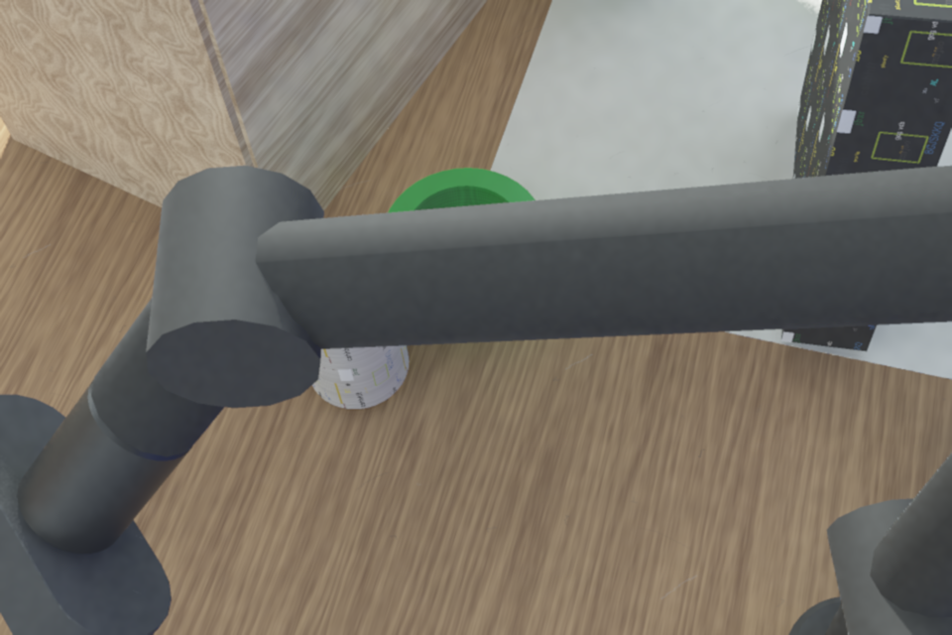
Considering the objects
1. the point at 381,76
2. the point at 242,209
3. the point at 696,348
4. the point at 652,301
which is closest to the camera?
the point at 652,301

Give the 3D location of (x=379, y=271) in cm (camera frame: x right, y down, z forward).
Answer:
(-3.2, -1.5, 41.1)

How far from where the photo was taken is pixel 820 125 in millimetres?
736

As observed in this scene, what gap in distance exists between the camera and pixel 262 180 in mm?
448

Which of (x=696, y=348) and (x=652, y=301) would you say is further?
(x=696, y=348)

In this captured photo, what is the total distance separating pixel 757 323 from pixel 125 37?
49.5cm

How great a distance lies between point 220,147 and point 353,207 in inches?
5.36

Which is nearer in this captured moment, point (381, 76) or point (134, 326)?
point (134, 326)

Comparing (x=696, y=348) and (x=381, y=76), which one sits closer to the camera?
(x=696, y=348)

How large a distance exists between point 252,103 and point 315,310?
0.37m

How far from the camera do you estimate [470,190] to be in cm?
84.8

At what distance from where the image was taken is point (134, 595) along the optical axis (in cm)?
51.2

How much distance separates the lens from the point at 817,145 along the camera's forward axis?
2.424ft

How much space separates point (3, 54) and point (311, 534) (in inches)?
15.30

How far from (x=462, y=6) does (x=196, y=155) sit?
0.27 metres

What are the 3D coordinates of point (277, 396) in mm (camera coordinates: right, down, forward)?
(-72, 29, 458)

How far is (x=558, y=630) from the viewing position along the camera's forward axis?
2.382 feet

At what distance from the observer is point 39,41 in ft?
2.65

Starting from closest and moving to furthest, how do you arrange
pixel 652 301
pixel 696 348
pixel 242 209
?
pixel 652 301 → pixel 242 209 → pixel 696 348

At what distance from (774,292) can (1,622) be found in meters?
0.56

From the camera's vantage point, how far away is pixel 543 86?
0.95 meters

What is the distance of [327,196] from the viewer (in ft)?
2.95

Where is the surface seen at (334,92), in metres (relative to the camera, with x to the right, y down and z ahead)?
(-0.095, -0.151, 0.848)
